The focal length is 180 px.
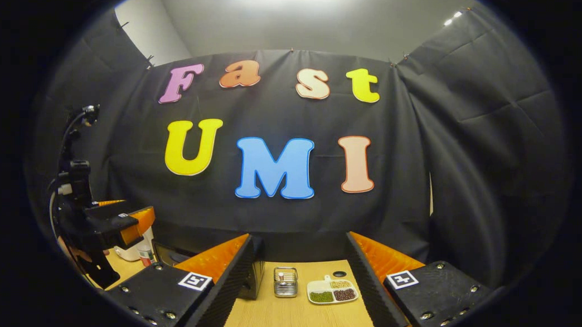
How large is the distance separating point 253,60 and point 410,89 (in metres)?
0.978

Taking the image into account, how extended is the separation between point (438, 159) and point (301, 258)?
816 mm

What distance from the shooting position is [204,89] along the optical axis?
0.846 metres

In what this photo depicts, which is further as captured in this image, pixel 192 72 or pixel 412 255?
pixel 192 72

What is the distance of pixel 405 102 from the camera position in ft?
2.669

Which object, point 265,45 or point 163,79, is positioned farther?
point 265,45

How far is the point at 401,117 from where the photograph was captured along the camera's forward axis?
79.1 centimetres

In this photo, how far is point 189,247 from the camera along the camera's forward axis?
0.676 meters

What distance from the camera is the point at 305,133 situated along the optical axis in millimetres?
799

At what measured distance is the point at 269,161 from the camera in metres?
0.766

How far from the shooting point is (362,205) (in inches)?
28.64

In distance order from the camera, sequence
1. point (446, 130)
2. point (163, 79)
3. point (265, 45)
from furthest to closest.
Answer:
point (265, 45) > point (163, 79) > point (446, 130)

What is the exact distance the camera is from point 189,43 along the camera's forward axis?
1.721m

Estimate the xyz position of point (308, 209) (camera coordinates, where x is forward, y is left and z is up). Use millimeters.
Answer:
(725, -70, -220)

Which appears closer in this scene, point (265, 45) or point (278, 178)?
point (278, 178)

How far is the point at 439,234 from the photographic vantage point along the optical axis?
0.571 m

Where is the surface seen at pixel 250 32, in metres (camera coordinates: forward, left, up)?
(1.681, 0.554, 1.920)

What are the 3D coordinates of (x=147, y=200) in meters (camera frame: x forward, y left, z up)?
(0.700, 0.755, -0.222)

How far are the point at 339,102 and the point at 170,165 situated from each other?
3.027 ft

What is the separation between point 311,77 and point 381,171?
0.680m

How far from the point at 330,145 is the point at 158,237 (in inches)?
40.44

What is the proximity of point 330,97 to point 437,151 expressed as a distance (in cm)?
63.2

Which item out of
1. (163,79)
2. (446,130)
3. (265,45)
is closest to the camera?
(446,130)
